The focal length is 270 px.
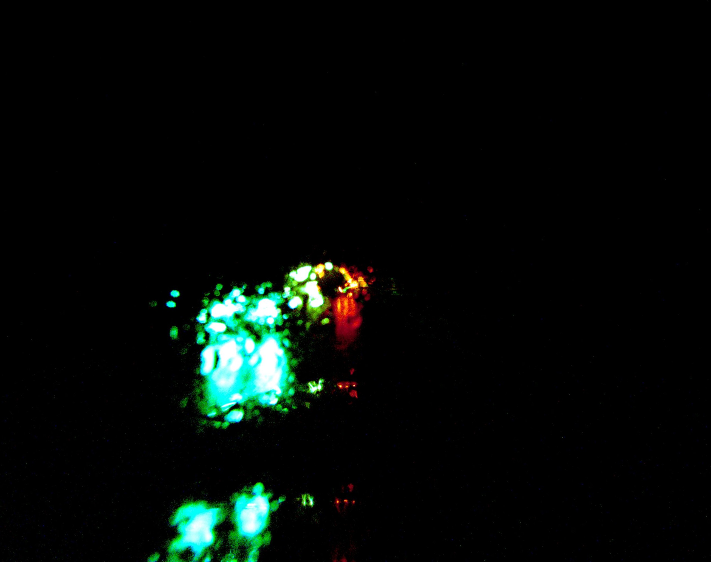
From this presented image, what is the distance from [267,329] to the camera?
9.06 metres

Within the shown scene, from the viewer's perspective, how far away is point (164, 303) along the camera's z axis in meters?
10.1

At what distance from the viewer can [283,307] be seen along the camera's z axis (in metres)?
9.79

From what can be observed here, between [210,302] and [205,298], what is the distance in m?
0.49

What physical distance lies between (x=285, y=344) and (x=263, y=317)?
10.7ft

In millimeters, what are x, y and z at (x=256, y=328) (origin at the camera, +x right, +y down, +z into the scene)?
(-3611, 1688, 9261)

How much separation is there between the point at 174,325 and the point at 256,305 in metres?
2.91

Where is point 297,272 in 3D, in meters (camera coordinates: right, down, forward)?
(-19.04, -2.19, 79.91)

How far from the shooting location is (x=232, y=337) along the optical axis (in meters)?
7.32

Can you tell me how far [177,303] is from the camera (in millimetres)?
10824

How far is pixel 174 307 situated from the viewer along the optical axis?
10661mm

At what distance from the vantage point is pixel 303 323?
941 cm

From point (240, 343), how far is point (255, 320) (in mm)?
892

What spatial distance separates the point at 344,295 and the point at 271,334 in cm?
1818

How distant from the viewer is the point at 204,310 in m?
12.8

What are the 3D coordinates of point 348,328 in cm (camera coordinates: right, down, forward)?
(-38, 152, 832)

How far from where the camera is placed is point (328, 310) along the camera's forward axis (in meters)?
13.4

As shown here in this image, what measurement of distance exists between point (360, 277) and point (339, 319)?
45.4 meters
